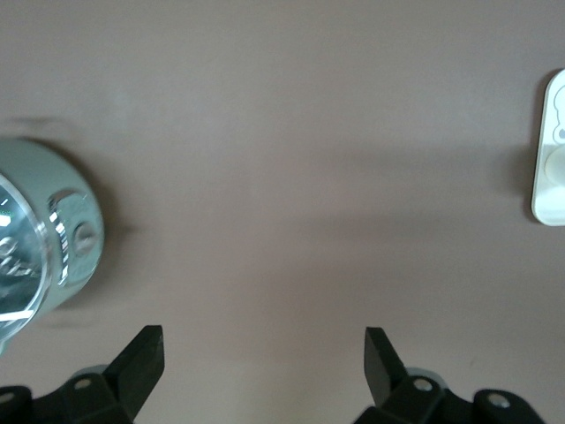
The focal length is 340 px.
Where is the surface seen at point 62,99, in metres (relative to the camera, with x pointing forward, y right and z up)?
(0.470, -0.309, 0.162)

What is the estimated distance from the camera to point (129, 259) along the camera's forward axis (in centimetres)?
52.3

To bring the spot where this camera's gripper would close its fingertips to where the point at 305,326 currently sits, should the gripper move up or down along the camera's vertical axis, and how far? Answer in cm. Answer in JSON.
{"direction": "down", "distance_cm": 11.5}

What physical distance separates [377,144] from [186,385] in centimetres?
49.7

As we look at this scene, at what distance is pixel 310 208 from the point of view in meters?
0.507

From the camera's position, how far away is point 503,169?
1.627ft

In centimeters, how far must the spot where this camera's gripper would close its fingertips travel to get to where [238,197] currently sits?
35.5

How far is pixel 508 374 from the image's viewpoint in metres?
0.571

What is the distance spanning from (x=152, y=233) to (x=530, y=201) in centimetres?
56.9

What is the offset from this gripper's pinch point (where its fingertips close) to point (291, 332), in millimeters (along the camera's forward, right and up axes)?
(388, 21, -126)

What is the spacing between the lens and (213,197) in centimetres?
50.3

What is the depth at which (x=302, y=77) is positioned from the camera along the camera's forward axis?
1.530ft

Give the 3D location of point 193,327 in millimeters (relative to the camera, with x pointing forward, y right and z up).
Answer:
(549, -147, -179)

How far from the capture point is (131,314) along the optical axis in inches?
21.42

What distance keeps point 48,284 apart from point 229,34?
382 mm

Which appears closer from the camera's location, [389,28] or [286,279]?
[389,28]

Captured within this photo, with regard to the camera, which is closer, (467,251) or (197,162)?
(197,162)

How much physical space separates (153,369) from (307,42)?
441mm

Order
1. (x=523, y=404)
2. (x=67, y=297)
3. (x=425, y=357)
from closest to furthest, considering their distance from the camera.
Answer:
1. (x=523, y=404)
2. (x=67, y=297)
3. (x=425, y=357)

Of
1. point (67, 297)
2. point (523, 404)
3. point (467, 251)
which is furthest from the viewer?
point (467, 251)

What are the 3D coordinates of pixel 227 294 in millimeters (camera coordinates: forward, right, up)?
(537, -91, -123)

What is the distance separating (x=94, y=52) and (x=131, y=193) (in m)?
0.195

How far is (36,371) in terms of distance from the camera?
56.5 centimetres

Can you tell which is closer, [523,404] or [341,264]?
[523,404]

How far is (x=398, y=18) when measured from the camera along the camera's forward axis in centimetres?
45.1

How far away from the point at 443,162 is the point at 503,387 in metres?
0.404

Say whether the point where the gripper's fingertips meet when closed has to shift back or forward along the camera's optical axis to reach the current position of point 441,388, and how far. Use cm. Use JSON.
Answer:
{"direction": "back", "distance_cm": 6.0}
